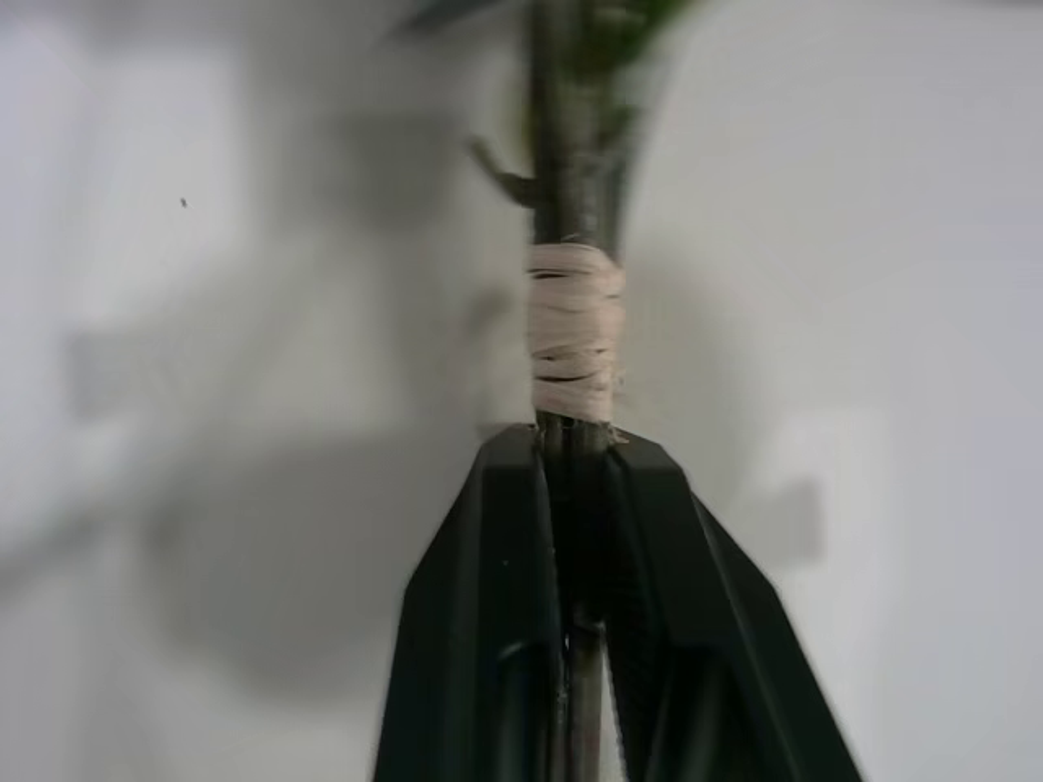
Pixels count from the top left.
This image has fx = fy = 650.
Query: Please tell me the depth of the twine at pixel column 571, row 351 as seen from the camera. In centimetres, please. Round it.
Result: 9
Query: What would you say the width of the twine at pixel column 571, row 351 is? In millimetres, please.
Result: 13
